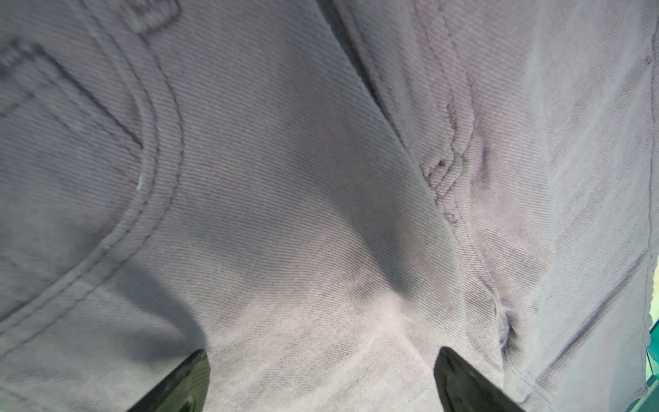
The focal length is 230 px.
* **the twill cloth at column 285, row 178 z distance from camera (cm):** 9
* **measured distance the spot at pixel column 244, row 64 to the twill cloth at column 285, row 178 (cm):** 4
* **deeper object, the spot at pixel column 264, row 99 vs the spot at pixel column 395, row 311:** spot at pixel column 395, row 311
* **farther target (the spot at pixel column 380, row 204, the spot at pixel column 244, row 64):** spot at pixel column 380, row 204
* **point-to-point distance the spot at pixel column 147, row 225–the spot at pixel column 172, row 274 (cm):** 2
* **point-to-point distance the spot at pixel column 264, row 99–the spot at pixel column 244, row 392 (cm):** 13
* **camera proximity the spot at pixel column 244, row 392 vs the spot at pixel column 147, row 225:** spot at pixel column 147, row 225
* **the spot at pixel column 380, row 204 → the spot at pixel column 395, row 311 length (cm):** 7
